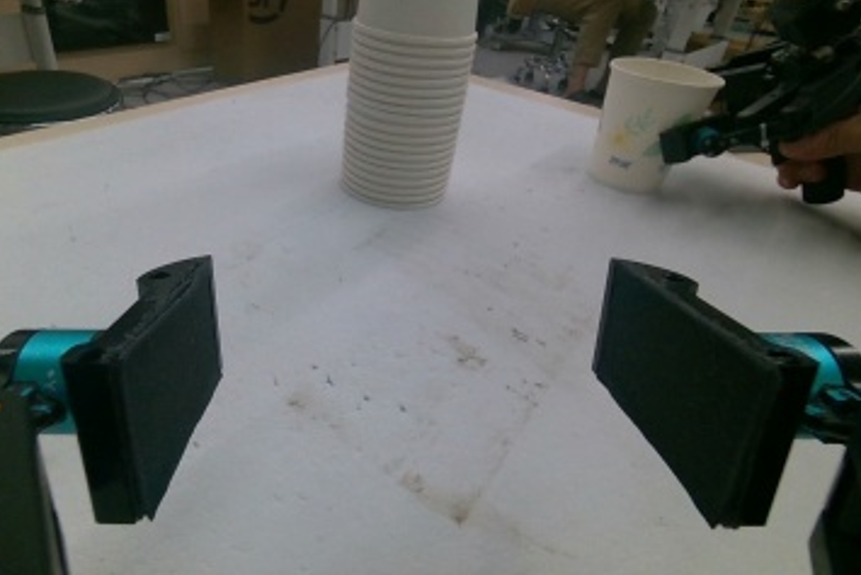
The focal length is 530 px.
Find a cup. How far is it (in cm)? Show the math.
Location: (648, 122)
Endpoints: (641, 192), (669, 61)
Apparent span = √((669 − 641)² + (192 − 61)²) = 134 px
Actual span ≈ 10.0 cm
Depth = focal length × actual span / apparent span = 530 × 10.0 / 134 = 39.6 cm
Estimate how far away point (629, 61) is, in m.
0.394
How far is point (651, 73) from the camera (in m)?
0.388
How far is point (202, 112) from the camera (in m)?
0.443
